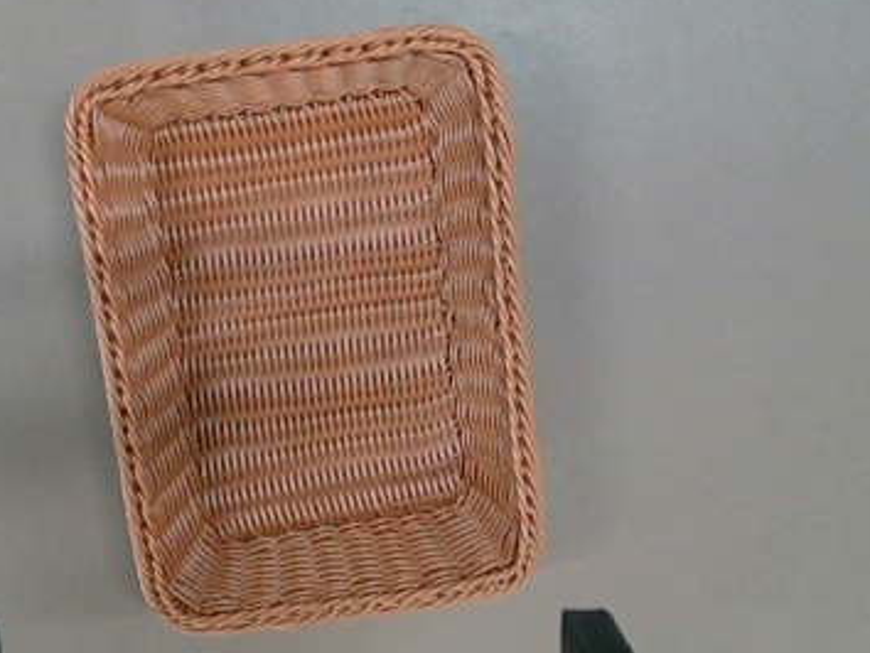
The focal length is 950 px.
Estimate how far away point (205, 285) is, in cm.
59.6
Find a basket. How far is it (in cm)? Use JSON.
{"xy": [298, 207], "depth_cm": 58.8}
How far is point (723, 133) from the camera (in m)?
0.587
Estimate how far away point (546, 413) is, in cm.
61.8
